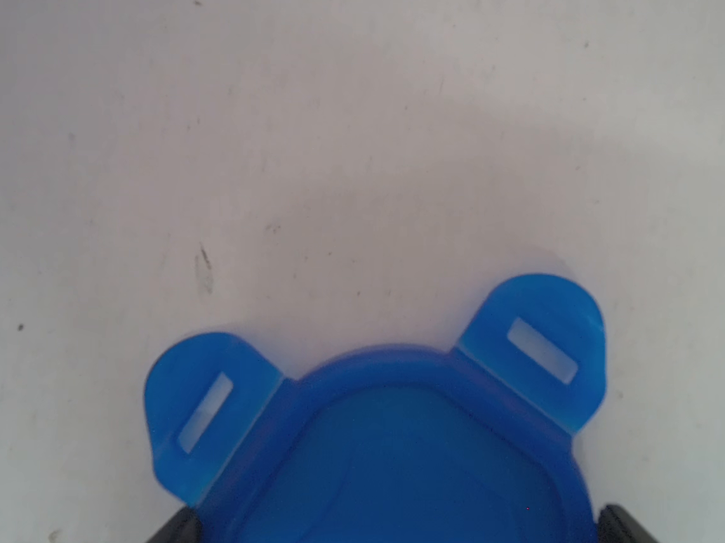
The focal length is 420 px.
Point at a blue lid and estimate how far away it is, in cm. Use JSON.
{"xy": [382, 485], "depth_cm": 8.4}
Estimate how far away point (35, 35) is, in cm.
9.7
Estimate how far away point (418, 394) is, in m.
0.089
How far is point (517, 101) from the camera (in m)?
0.102
